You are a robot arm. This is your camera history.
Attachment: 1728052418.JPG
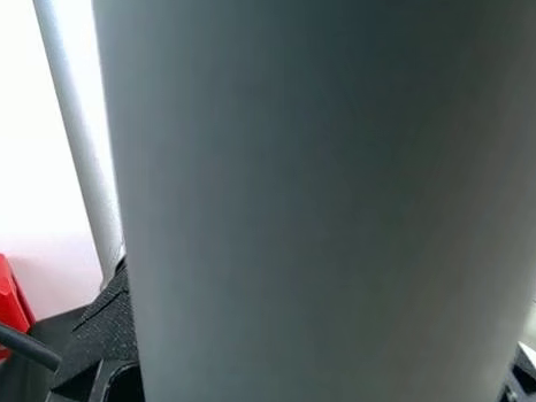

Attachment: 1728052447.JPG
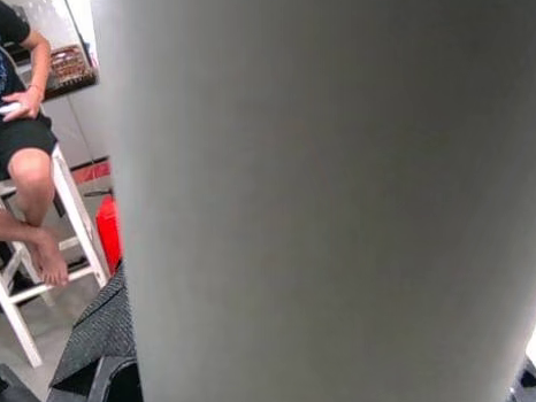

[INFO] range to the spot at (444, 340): 0.053 m
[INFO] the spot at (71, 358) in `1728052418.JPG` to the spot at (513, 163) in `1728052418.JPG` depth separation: 0.021 m
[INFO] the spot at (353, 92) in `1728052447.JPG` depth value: 0.039 m
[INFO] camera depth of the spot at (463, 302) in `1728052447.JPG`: 0.051 m
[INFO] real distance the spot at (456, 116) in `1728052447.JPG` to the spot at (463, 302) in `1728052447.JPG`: 0.021 m
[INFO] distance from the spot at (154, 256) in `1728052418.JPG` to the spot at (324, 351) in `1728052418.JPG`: 0.021 m
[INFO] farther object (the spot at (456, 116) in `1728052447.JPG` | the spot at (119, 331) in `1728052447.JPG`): the spot at (119, 331) in `1728052447.JPG`
